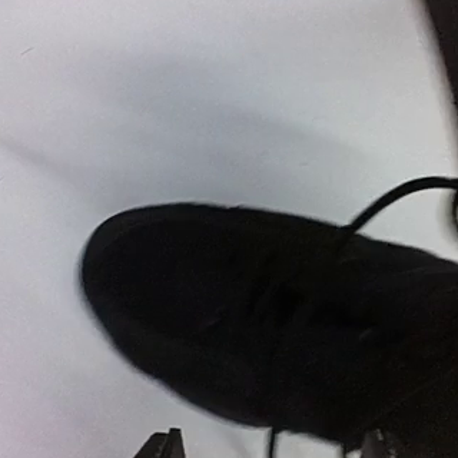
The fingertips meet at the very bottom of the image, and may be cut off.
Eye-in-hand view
To be level with the shoe seen at column 282, row 321, the gripper must still advance 0.068 m.
